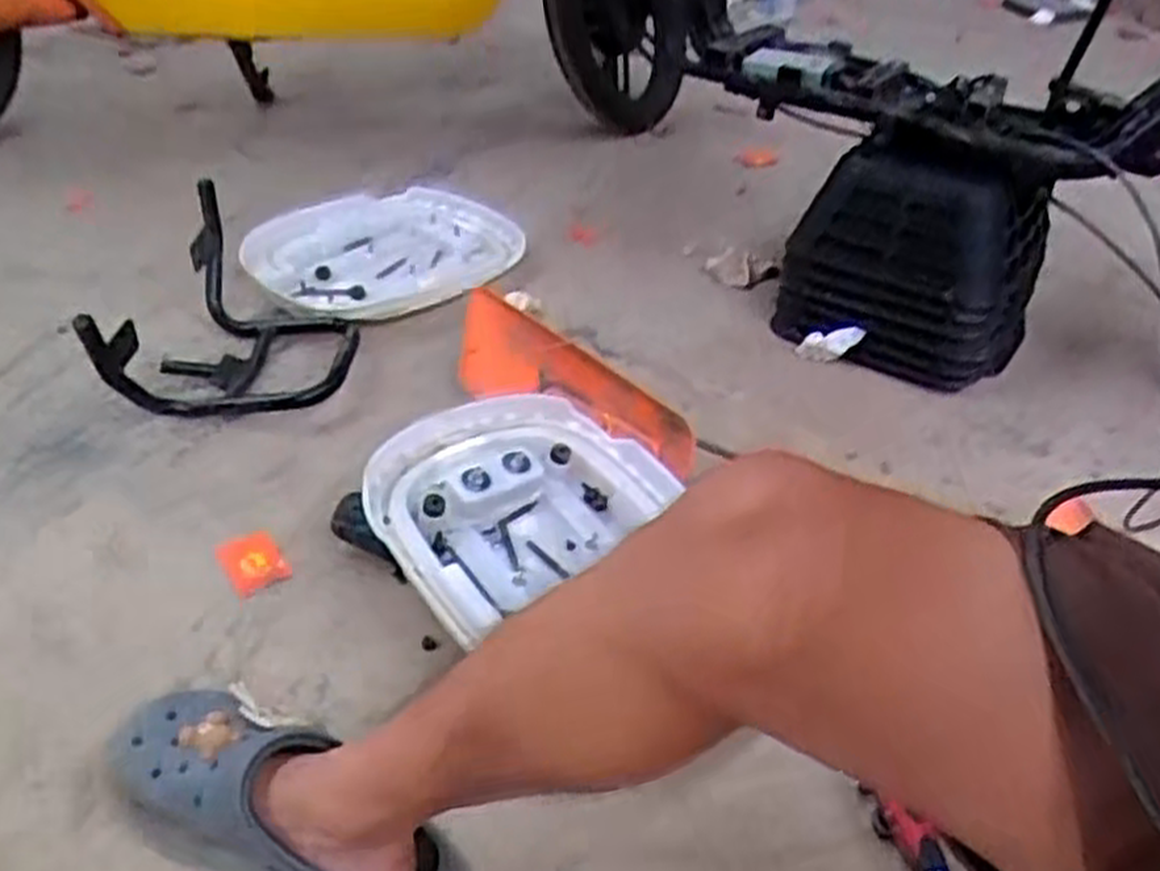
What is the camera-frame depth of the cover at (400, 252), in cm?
131.8
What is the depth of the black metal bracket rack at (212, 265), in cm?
105.7
